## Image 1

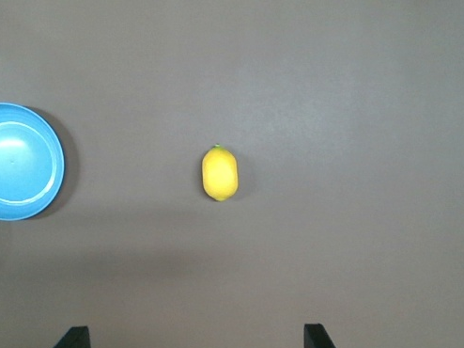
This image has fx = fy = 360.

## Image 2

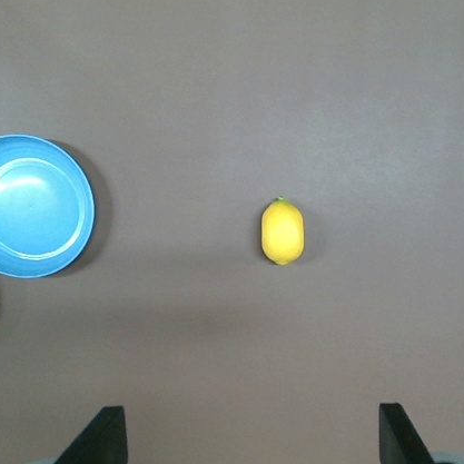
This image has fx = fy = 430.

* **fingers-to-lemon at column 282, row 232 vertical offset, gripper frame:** Up by 40 mm.
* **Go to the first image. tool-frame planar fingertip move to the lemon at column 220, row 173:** Right by 12 mm, up by 49 mm.
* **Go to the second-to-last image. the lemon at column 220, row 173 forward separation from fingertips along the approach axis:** 419 mm.
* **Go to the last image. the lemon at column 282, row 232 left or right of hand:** Right.
